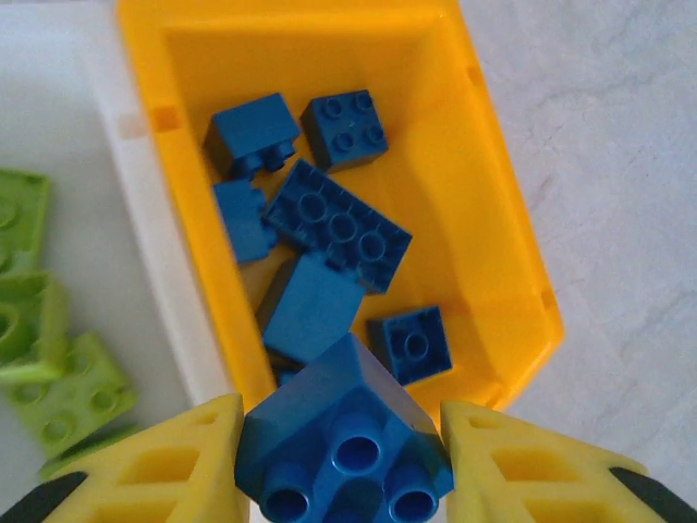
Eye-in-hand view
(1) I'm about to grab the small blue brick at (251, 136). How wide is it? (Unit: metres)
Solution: 0.025 metres
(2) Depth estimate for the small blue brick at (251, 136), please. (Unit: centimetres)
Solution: 16.5 centimetres
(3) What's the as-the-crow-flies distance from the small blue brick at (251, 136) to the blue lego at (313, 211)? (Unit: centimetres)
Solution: 4.1 centimetres
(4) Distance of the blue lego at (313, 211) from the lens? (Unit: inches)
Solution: 7.3 inches
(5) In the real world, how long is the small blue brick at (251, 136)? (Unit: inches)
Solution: 1.5 inches
